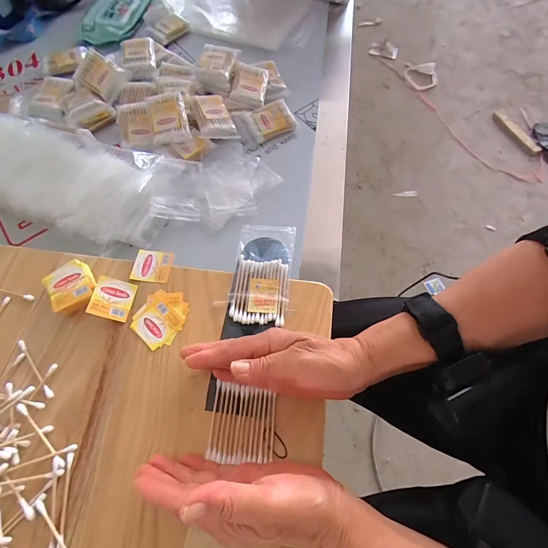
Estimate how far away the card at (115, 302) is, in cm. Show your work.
Edge pixels: (118, 279), (105, 318)
Actual span ≈ 4.4 cm
Span in the image = √((118 − 105)² + (318 − 279)²) = 41 px
Focal length ≈ 320 px
Depth = focal length × actual span / span in the image = 320 × 4.4 / 41 = 34.3 cm
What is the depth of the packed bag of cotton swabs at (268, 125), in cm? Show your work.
Edge pixels: (238, 132), (292, 114)
Actual span ≈ 9.4 cm
Span in the image = √((292 − 238)² + (132 − 114)²) = 57 px
Depth = focal length × actual span / span in the image = 320 × 9.4 / 57 = 52.8 cm
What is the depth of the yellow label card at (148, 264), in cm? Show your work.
Edge pixels: (133, 264), (170, 269)
Actual span ≈ 4.3 cm
Span in the image = √((170 − 133)² + (269 − 264)²) = 37 px
Depth = focal length × actual span / span in the image = 320 × 4.3 / 37 = 37.2 cm
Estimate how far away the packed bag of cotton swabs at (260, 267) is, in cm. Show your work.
Edge pixels: (266, 226), (254, 325)
Actual span ≈ 11.3 cm
Span in the image = √((266 − 254)² + (325 − 226)²) = 100 px
Depth = focal length × actual span / span in the image = 320 × 11.3 / 100 = 36.2 cm
